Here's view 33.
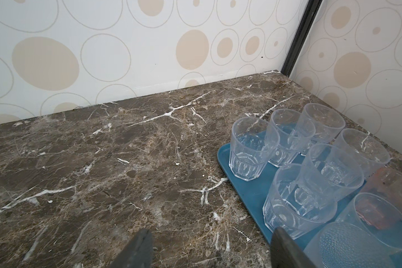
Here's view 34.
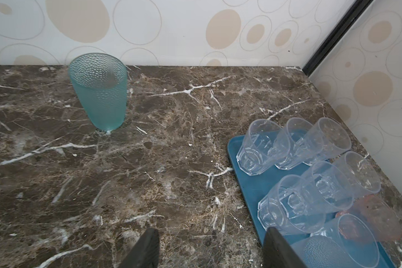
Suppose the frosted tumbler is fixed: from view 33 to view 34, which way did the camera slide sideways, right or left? Right.
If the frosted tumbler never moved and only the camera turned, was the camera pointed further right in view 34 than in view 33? Yes.
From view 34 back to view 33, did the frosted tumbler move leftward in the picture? No.
